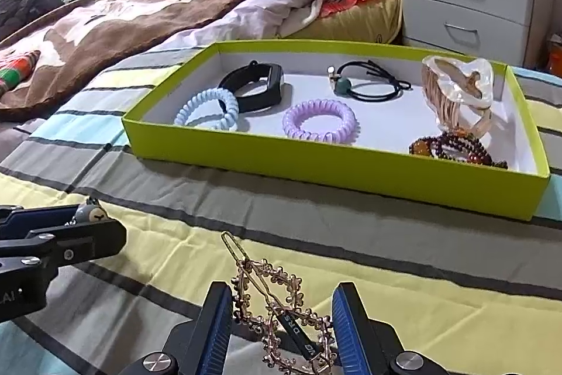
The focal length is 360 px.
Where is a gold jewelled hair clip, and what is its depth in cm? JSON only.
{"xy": [289, 313], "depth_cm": 11.9}
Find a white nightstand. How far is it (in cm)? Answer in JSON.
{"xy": [475, 2], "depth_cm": 72.6}
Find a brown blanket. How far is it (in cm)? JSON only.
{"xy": [85, 35], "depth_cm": 74.6}
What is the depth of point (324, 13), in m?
0.835
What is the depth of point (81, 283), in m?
0.181
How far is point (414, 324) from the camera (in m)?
0.144
